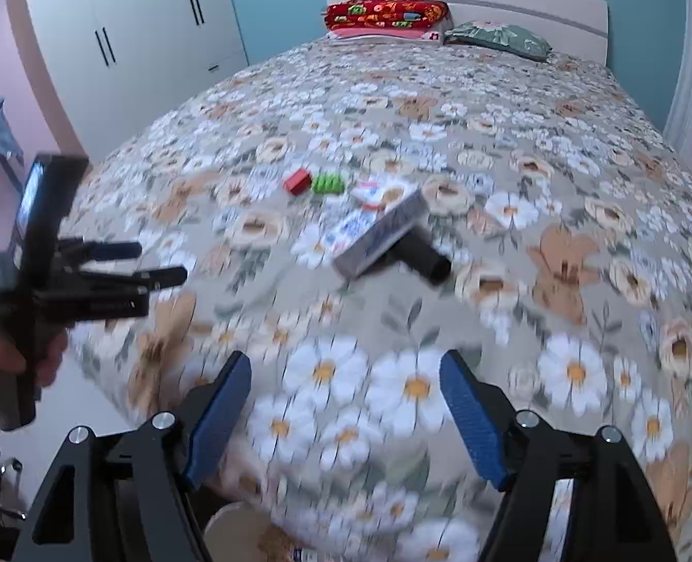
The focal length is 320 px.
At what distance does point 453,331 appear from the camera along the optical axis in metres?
0.283

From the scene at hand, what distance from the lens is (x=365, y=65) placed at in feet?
3.269

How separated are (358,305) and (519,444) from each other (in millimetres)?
256

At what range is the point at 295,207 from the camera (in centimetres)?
44.2

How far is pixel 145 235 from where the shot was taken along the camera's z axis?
1.491 feet

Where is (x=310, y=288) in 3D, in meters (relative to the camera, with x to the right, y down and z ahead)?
(-0.038, 0.008, 0.343)

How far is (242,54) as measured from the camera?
6.831 feet

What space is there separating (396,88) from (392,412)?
2.735 feet

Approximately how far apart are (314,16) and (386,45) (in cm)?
94.3

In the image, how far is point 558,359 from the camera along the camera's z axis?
0.798 feet

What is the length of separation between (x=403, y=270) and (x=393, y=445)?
188 mm

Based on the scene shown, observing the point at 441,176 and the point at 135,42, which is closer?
the point at 441,176

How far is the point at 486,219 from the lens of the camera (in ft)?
1.262

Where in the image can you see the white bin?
(244, 539)

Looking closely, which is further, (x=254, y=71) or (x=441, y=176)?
(x=254, y=71)

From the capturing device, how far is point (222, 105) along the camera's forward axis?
883 millimetres

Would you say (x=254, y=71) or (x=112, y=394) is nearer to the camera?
(x=112, y=394)

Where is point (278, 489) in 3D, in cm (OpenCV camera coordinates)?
(-5.9, 18.3, 23.1)
